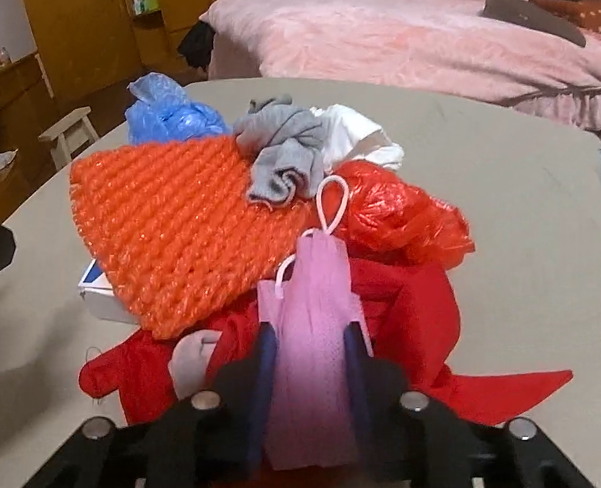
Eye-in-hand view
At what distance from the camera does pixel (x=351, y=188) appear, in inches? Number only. 6.5
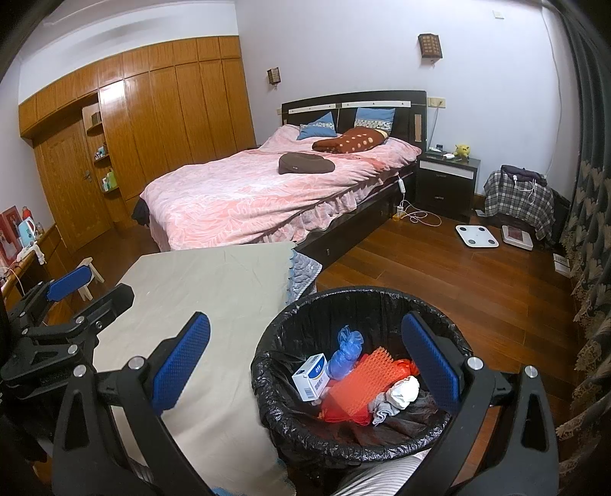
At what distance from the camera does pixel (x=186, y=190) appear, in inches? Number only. 47.0
